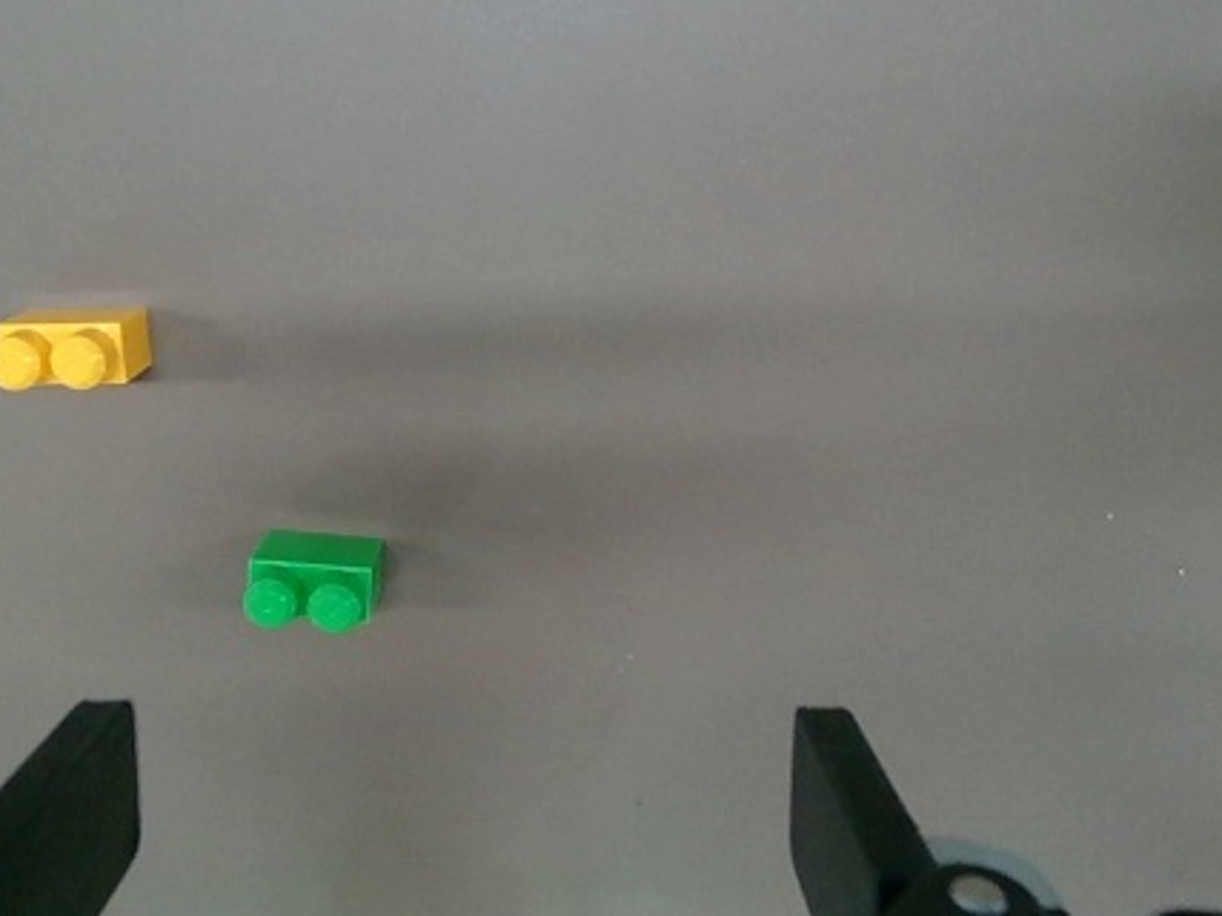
<question>To swap the yellow block @ <70, 350> and the green brick @ <313, 579>, which way should someone at the camera slide the yellow block @ <70, 350>, right or left? Answer in JSON.</question>
<answer>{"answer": "right"}</answer>
<question>To put the yellow block @ <70, 350> dead centre, is aiming the camera a bit more to the left the correct fix? Answer in JSON.</question>
<answer>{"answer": "yes"}</answer>
<question>If you faced the camera, which of your ears, right or left, would be nearer to the green brick @ <313, 579>? Answer in JSON.</question>
<answer>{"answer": "right"}</answer>
<question>A curtain is lowered over the photo from its top edge. Which of the yellow block @ <70, 350> or the green brick @ <313, 579> gets covered first? Answer in JSON.</question>
<answer>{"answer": "the yellow block"}</answer>
